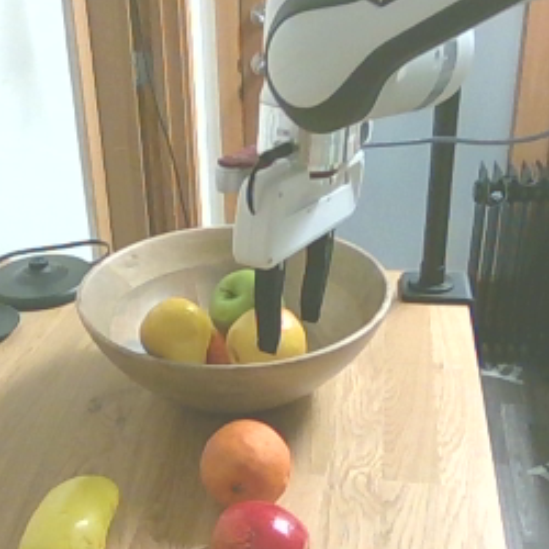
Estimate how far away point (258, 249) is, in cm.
71.9
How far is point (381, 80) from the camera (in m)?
0.58
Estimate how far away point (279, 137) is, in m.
0.73
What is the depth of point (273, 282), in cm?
77.0
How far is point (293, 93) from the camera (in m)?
0.60
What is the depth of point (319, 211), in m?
0.79
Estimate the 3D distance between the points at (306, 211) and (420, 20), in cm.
24.1
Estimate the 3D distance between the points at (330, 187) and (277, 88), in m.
0.21
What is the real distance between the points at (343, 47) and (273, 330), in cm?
29.1
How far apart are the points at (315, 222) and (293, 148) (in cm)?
8.2
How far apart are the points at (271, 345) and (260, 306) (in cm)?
4.2
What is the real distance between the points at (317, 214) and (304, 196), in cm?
3.4
